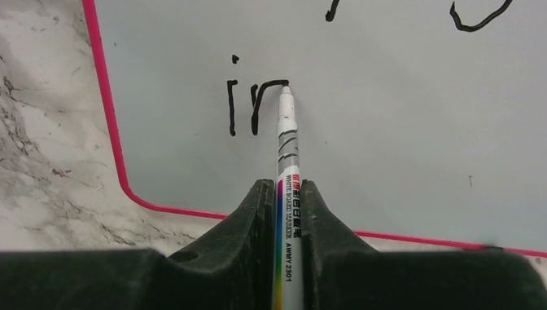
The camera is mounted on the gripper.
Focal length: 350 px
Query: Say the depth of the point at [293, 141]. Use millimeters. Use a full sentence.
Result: From the lens, the point at [293, 141] is about 155 mm away.
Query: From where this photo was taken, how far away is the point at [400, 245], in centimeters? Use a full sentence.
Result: The point at [400, 245] is at a depth of 29.1 cm.
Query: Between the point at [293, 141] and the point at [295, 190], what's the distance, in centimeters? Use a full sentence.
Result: Going straight from the point at [293, 141] to the point at [295, 190] covers 2.9 cm.
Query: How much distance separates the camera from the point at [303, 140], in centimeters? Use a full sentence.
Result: The point at [303, 140] appears at a camera distance of 21.8 cm.
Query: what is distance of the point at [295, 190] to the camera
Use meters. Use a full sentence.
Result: The point at [295, 190] appears at a camera distance of 0.134 m.
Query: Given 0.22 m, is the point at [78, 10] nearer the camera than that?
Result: no
